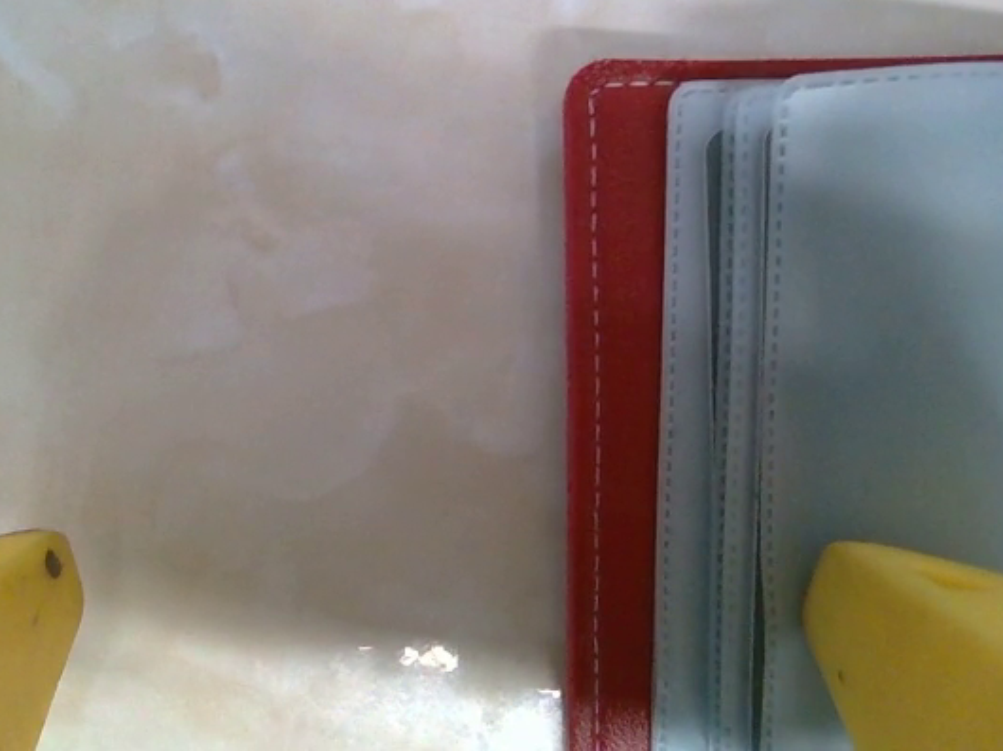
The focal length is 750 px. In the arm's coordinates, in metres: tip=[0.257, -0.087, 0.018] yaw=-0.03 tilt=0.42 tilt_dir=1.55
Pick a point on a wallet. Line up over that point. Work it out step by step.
Wallet: at (812, 244)
Where the gripper would land: (446, 546)
Offset right in the picture ≈ 0.042 m
Offset up in the picture ≈ 0.042 m
Picture right, in the arm's axes = (cos(yaw), sin(yaw)) = (cos(-0.03), sin(-0.03)) = (1.000, -0.030)
Picture up, in the arm's axes = (-sin(yaw), cos(yaw)) = (0.030, 1.000)
Move = offset right × picture right + offset up × picture up = 0.042 × (1.000, -0.030) + 0.042 × (0.030, 1.000) = (0.043, 0.041) m
Target = tip + move = (0.257, -0.087) + (0.043, 0.041) = (0.300, -0.046) m
Length of the move = √(0.043² + 0.041²) = 0.059 m
Lined up to begin with (within 0.02 m)? 0.059 ≥ 0.02, so no
